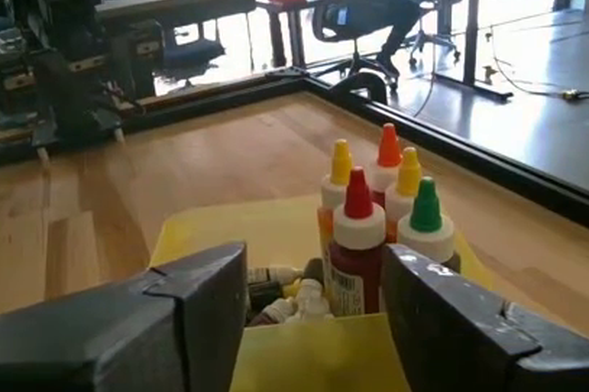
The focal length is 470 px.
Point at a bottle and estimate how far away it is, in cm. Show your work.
Location: (359, 219)
Edge pixels: (334, 241), (383, 245)
Apparent span = √((383 - 334)² + (245 - 241)²) = 49 px
True span ≈ 2.5 cm
Depth = focal length × true span / apparent span = 470 × 2.5 / 49 = 24.0 cm
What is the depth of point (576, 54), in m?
3.548
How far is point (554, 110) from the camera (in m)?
2.712
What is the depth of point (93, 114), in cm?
66.9
